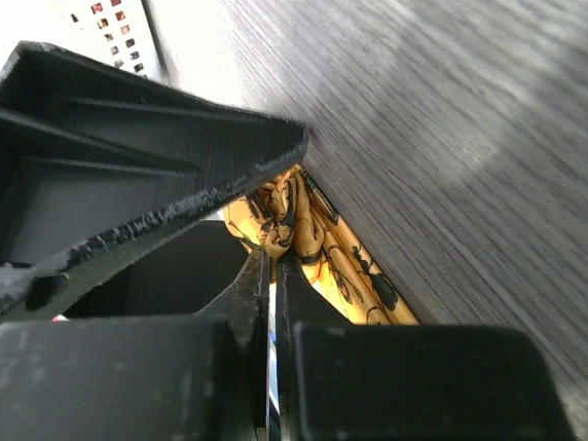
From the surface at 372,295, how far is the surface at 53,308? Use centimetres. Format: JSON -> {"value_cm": 8.5}
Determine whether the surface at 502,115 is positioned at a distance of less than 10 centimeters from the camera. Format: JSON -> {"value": true}
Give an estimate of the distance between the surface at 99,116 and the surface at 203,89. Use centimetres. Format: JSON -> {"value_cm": 13.5}
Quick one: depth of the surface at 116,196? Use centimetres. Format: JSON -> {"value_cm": 10.5}
